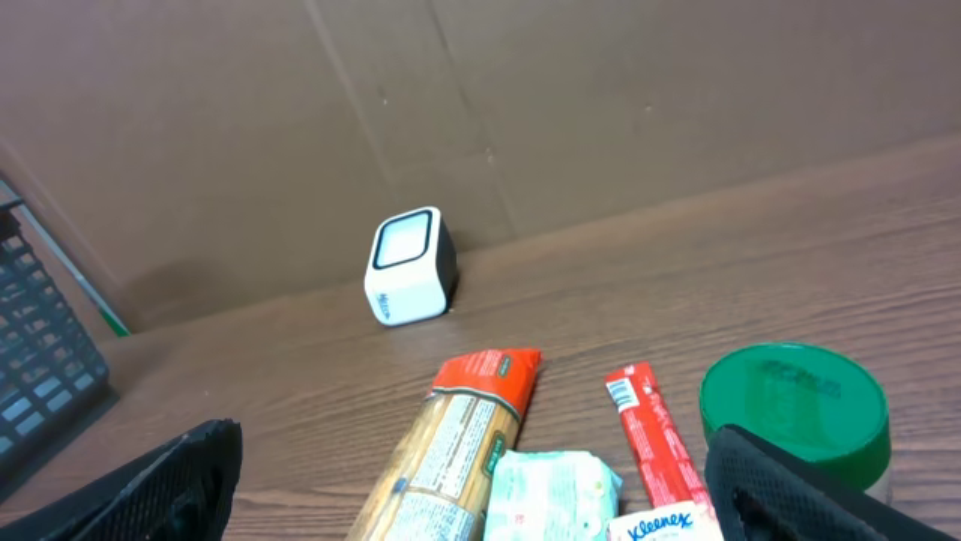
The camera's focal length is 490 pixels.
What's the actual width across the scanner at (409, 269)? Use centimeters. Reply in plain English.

In reality, the scanner at (409, 269) is 11.5 cm wide.

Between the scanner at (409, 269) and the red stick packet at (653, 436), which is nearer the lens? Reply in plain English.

The nearer to the camera, of the red stick packet at (653, 436) and the scanner at (409, 269), is the red stick packet.

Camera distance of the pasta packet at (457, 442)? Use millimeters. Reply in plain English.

Seen from the camera, the pasta packet at (457, 442) lies at a depth of 312 mm.

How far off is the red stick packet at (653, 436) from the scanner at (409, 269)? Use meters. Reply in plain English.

The red stick packet at (653, 436) lies at a distance from the scanner at (409, 269) of about 0.316 m.

